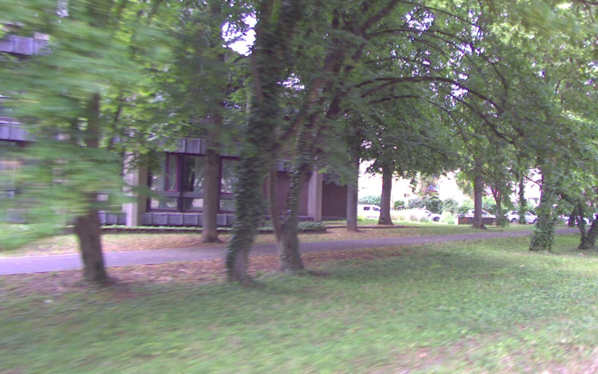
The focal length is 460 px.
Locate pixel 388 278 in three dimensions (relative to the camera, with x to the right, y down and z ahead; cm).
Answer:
(187, 182, 943)

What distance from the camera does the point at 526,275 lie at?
9.25 m

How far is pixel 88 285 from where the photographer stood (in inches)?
337

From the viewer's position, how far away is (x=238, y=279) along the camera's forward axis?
864 cm

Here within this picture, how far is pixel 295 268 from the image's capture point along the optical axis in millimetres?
10056

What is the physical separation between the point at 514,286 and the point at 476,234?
13635mm

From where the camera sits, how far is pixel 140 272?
9868 millimetres

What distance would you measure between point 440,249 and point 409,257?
194cm

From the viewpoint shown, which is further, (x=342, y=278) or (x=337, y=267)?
(x=337, y=267)

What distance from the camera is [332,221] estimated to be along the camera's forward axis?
27237mm

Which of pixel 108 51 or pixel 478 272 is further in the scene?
pixel 478 272

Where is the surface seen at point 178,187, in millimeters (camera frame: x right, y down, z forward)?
(-5162, 10, 20480)

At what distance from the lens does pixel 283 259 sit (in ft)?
33.7

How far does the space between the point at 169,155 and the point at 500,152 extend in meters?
13.9

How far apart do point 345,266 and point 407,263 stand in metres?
1.76

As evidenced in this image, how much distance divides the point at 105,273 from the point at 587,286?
9.03 m

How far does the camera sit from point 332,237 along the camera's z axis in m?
18.8

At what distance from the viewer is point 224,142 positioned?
5410mm

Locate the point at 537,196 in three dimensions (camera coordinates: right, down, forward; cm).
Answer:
(598, 22, 1110)

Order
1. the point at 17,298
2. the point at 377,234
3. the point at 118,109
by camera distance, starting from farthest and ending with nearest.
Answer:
the point at 377,234
the point at 118,109
the point at 17,298

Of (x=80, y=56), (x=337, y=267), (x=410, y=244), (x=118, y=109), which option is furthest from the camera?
(x=410, y=244)

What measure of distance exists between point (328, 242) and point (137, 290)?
8.76 metres

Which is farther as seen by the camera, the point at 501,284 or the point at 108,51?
the point at 501,284
